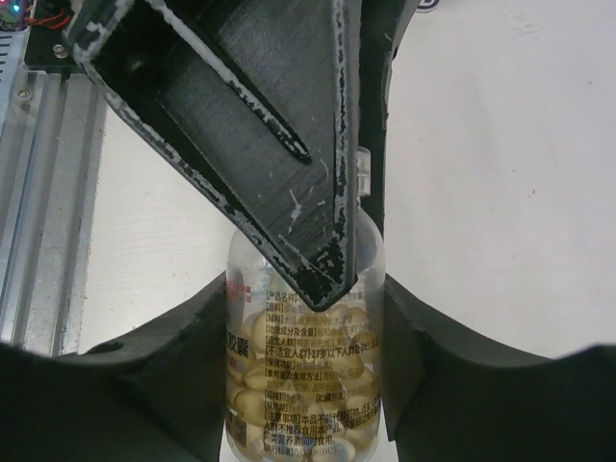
Q: Tell me how far it is between the amber bottle seen at [303, 385] and point [493, 201]. Give it in m. Number only.
A: 0.321
Q: From this vantage point, how far off is the amber bottle seen at [303, 385], in m? Number only.
A: 0.100
Q: Which one's further back, point [273, 406] or point [493, 201]?
A: point [493, 201]
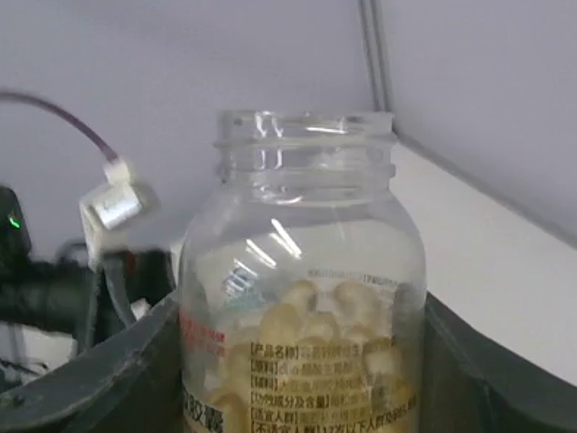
Q: Tell me how far it is between point [247, 242] and point [18, 50]. Give it in m. Number only.
A: 0.810
Q: From this vantage point, how far off is point [2, 266], in m? Number only.
A: 0.448
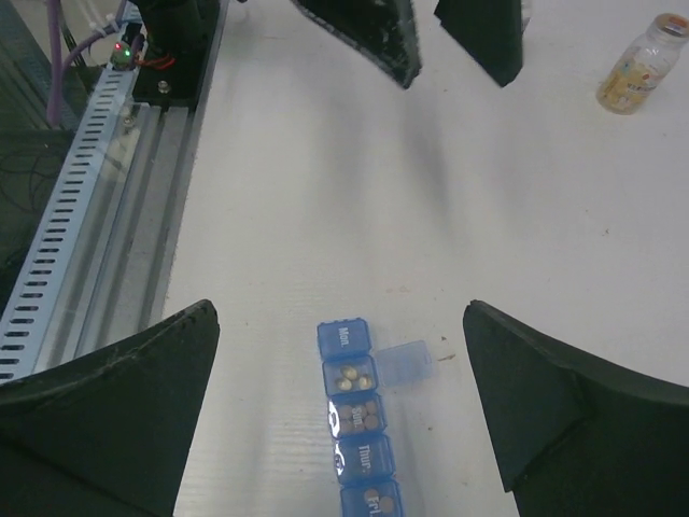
Q: Tell me how far it is between the slotted metal rail seen at [97, 194] and the bottle seen at [641, 65]. Give it in m. Number only.
A: 0.583
Q: From this vantage point, how far off is the slotted metal rail seen at [97, 194], in m? Number only.
A: 0.401
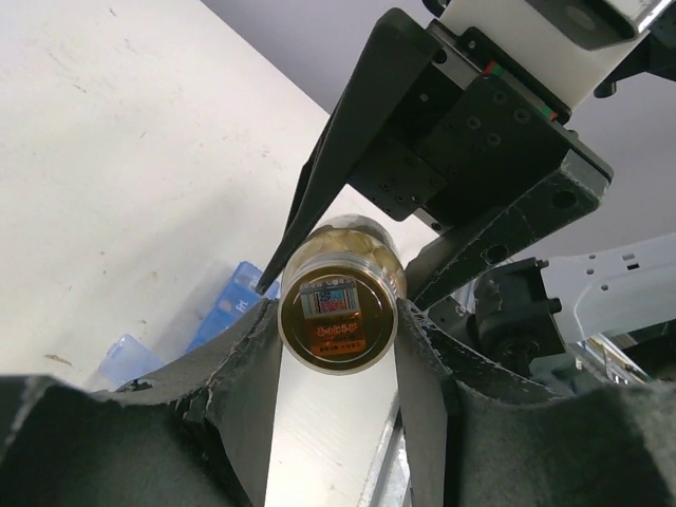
Q: Tell me how far it is between point [297, 313] and the blue strip seen at [227, 306]. Give it in m. Number only.
A: 0.200
Q: From this vantage point, how far off is point [375, 61], in m? Number only.
A: 0.143
